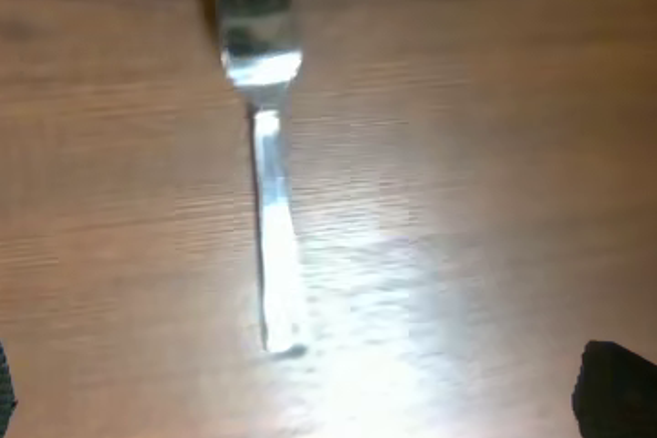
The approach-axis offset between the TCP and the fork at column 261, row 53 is 12.8 cm.
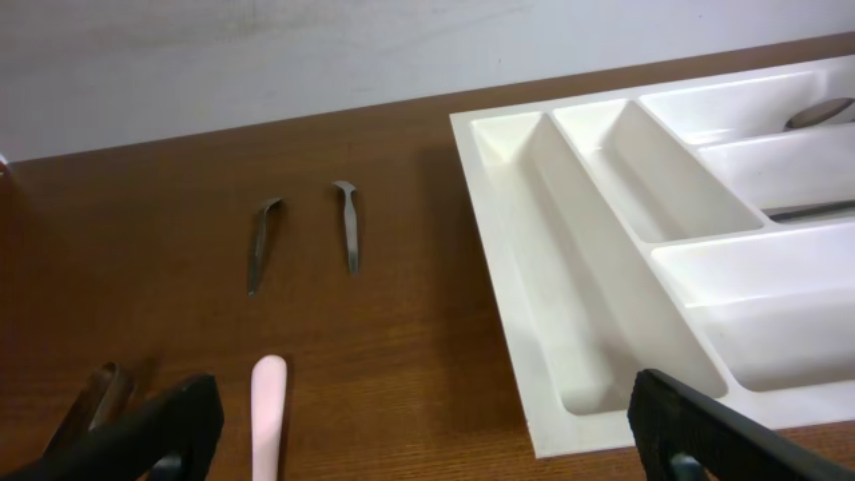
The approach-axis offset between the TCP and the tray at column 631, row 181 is 30.7 cm.
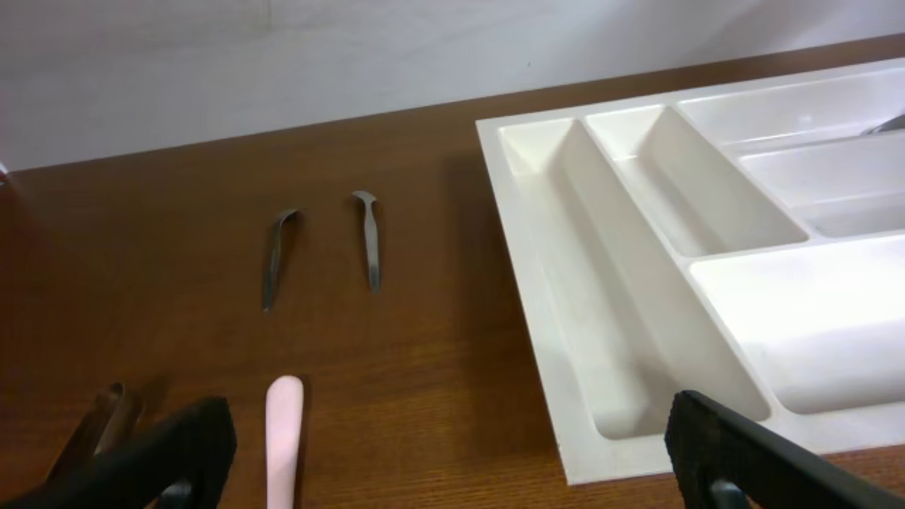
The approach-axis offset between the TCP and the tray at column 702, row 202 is 26.8 cm.
